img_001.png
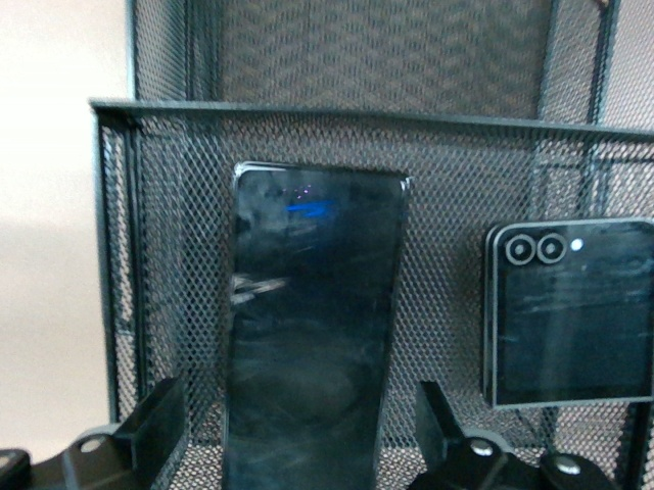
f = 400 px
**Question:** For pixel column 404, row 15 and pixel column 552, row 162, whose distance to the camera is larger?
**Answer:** Pixel column 404, row 15.

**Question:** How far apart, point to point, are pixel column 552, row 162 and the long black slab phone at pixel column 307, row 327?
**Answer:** 13.9cm.

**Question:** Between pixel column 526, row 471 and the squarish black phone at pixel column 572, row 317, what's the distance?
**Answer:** 8.9cm.

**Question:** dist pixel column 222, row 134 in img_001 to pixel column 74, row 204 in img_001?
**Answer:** 18.7cm.

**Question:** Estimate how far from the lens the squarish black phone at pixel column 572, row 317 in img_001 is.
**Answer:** 16.8cm.

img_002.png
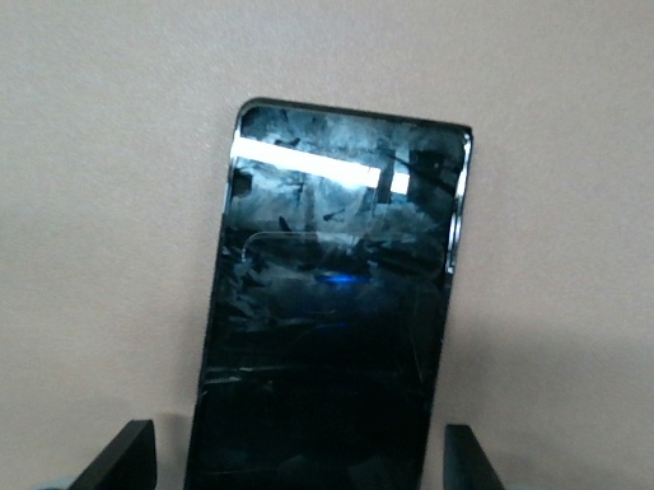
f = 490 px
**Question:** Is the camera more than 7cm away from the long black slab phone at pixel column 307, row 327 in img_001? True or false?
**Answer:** True.

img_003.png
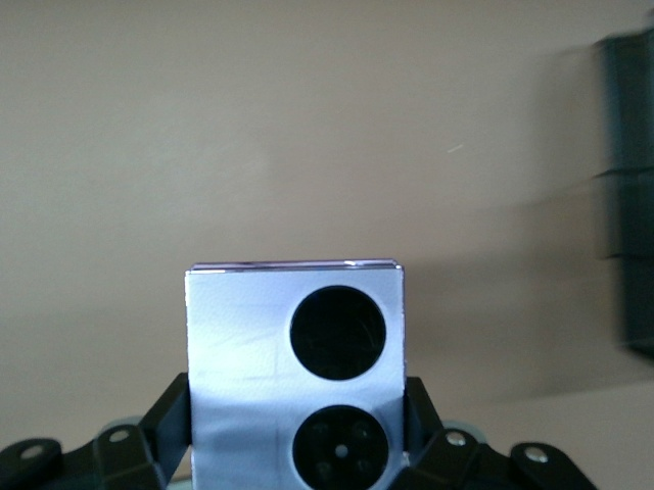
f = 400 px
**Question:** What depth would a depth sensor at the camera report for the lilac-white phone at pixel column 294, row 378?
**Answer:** 13.2cm.

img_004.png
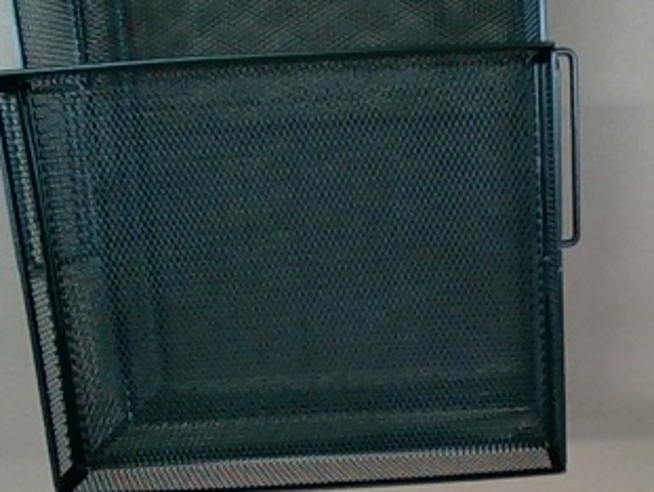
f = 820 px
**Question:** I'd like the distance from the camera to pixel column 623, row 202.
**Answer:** 49.5cm.

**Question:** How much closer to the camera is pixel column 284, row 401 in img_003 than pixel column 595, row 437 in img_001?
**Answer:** 8.6cm.

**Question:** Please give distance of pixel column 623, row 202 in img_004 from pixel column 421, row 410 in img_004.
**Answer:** 18.3cm.

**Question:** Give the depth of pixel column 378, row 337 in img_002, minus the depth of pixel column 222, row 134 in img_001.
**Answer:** -2.3cm.

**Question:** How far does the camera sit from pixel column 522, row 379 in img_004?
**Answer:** 50.0cm.

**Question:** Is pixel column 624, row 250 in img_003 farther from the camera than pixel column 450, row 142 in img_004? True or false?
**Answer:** False.

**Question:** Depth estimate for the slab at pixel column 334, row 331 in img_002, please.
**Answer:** 14.5cm.

